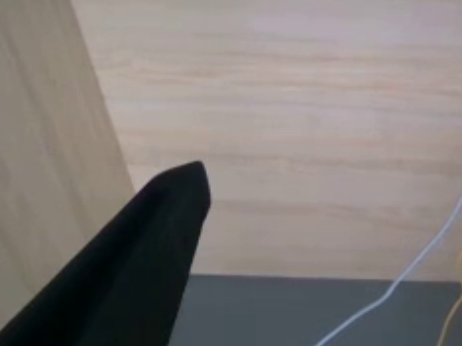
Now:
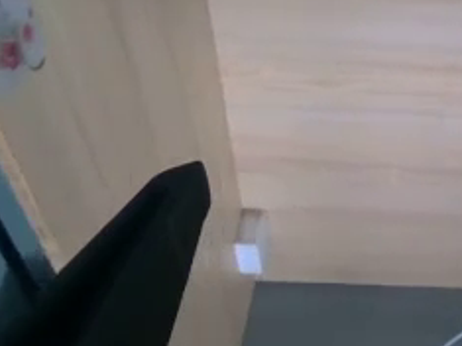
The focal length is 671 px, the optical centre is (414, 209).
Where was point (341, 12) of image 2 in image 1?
[202, 1]
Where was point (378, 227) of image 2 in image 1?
[276, 218]
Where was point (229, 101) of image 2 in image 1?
[107, 91]
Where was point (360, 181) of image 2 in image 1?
[251, 172]
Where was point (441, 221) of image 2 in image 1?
[338, 212]
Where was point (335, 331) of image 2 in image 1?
[237, 322]
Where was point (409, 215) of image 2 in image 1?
[305, 206]
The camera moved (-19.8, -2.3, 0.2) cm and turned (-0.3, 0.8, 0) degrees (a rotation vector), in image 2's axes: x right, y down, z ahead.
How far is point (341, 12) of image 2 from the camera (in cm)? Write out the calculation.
In image 1: (202, 1)
Lens distortion: small
With the camera's turn undone = (202, 1) rotated by (0.3, -0.8, 0) degrees = (191, -4)
Parallax in x = 191 - 341 = -150 px
Pixels from centre = 191 - 414 = -223 px
Depth = (focal length * move right - pixels from centre * move ahead) / parallax = (671 * (-19.8) - (-223) * 0.2) / (-150) = (-13285.8 - (-44.6)) / (-150) = -13241.2 / (-150) = 88.3 cm
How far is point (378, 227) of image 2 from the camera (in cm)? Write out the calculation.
In image 1: (276, 218)
Lens distortion: small
With the camera's turn undone = (276, 218) rotated by (0.3, -0.8, 0) degrees = (266, 215)
Parallax in x = 266 - 378 = -112 px
Pixels from centre = 266 - 414 = -148 px
Depth = (focal length * move right - pixels from centre * move ahead) / parallax = (671 * (-19.8) - (-148) * 0.2) / (-112) = (-13285.8 - (-29.6)) / (-112) = -13256.2 / (-112) = 118.4 cm
